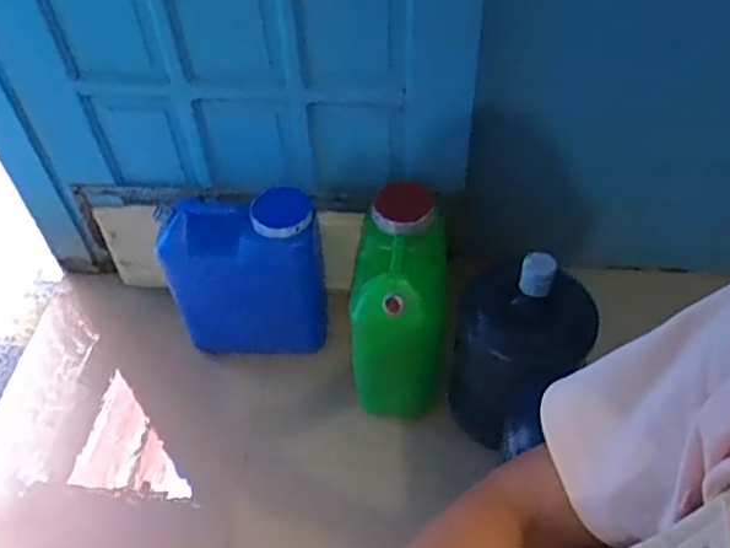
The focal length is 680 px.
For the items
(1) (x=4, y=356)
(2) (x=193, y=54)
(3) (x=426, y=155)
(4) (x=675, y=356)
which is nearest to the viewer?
(4) (x=675, y=356)

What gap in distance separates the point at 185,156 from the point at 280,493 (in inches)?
27.66

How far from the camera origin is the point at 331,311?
5.301ft

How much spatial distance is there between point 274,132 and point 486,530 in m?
1.130

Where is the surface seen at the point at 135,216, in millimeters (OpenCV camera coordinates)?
(-505, -126, 1520)

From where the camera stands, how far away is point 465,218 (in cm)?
184.4

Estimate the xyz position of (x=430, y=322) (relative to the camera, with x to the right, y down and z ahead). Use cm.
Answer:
(12.1, 9.0, 127.0)

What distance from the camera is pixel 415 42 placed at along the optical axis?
3.893 ft

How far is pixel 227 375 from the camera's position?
1.594 m

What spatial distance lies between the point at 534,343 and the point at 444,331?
0.548ft

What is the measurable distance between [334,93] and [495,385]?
641 mm

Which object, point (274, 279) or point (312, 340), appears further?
point (312, 340)

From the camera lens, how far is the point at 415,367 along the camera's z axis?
135.5 centimetres

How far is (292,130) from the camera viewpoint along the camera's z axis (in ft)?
4.562

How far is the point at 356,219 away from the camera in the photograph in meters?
1.531

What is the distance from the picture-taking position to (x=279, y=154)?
1447 millimetres

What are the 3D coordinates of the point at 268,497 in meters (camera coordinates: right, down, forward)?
(-0.188, 0.433, 1.338)

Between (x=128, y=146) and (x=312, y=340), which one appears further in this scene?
(x=312, y=340)

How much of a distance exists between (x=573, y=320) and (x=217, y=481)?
0.757m

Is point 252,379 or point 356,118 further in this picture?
point 252,379

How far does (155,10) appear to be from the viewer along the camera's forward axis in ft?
3.774

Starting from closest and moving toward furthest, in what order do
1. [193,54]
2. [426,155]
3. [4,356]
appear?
[193,54] → [426,155] → [4,356]

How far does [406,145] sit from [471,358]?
499 millimetres
